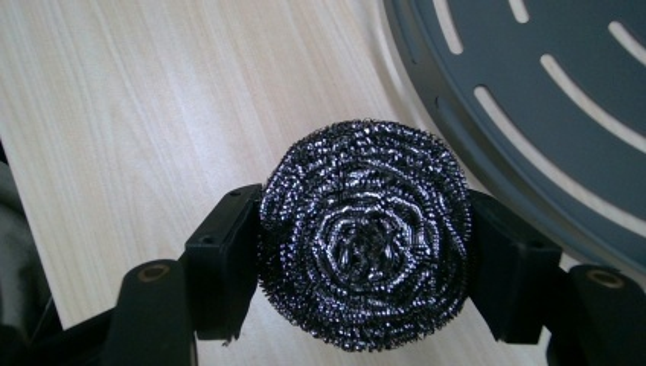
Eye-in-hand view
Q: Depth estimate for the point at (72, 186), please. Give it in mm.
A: I'd estimate 193 mm.
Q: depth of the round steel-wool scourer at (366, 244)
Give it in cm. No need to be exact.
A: Around 7 cm.
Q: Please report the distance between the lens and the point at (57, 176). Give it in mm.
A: 194 mm or so.
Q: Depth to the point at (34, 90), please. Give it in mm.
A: I'd estimate 199 mm.
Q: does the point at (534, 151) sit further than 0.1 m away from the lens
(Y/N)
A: Y.
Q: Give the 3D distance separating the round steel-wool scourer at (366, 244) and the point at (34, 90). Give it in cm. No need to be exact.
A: ~24 cm
